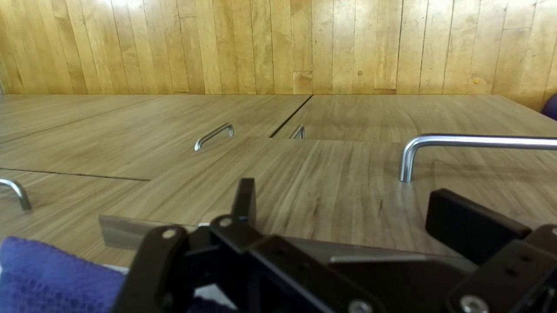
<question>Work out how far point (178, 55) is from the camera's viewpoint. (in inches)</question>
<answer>Point (178, 55) sits about 39.3 in away.</answer>
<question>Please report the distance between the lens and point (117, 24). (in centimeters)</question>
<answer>About 101.5 cm from the camera.</answer>
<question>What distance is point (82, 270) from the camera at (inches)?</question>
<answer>Close to 5.2 in.</answer>
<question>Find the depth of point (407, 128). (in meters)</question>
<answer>0.512 m or so.</answer>
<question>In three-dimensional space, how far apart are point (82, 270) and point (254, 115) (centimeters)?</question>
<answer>My estimate is 52.4 cm.</answer>
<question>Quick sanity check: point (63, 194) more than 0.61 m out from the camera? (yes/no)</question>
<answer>No.</answer>
